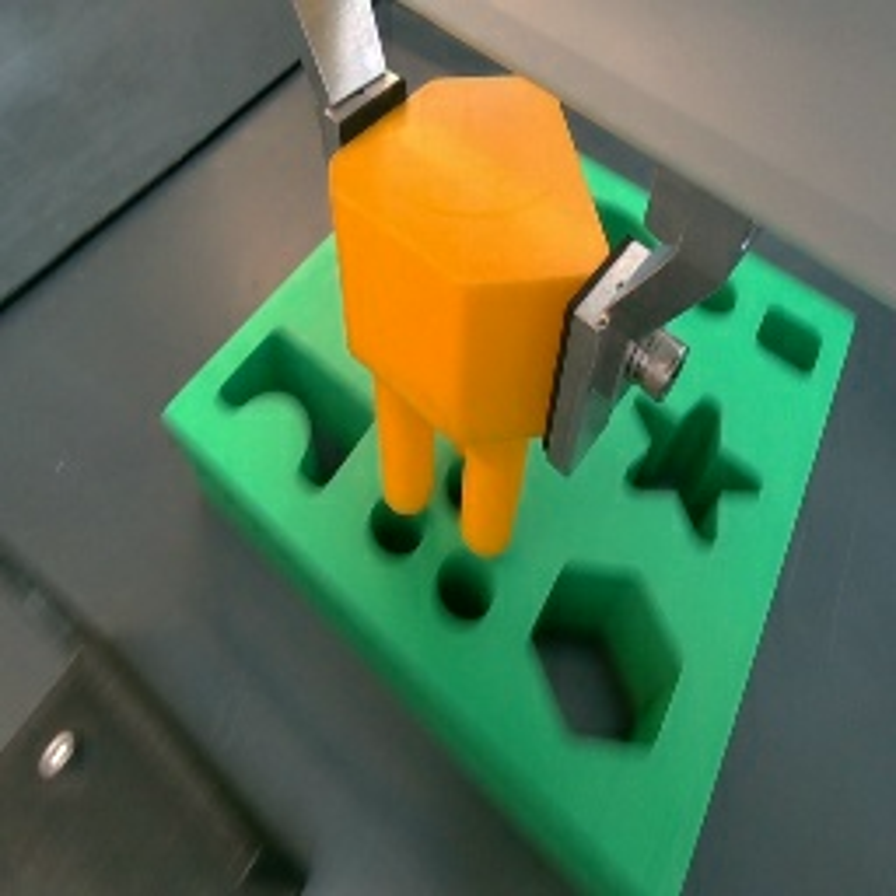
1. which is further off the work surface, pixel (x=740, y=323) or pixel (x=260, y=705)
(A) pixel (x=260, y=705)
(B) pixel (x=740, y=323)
B
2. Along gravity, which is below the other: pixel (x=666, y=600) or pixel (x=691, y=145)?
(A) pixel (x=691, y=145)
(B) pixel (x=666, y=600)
B
